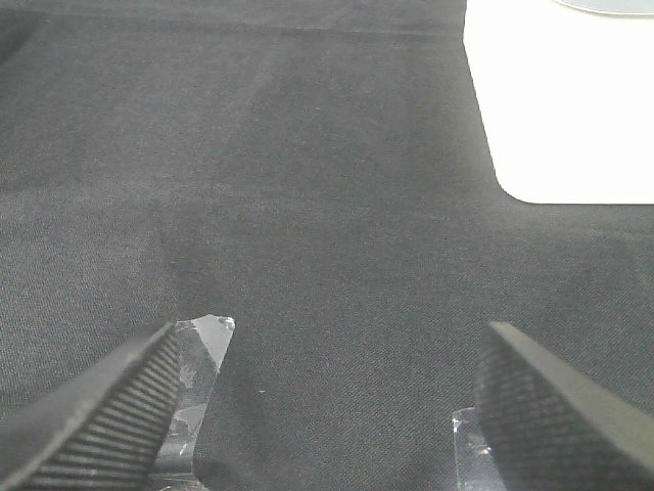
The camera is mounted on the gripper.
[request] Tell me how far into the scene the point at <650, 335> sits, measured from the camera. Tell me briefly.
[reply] Depth: 37.8 centimetres.
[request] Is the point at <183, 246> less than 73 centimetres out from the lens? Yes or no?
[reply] yes
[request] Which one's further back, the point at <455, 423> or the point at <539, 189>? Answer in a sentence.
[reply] The point at <539, 189> is more distant.
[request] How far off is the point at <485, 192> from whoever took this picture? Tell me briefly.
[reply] Roughly 47.8 centimetres from the viewpoint.
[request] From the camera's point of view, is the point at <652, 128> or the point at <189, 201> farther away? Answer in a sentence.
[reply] That's the point at <189, 201>.
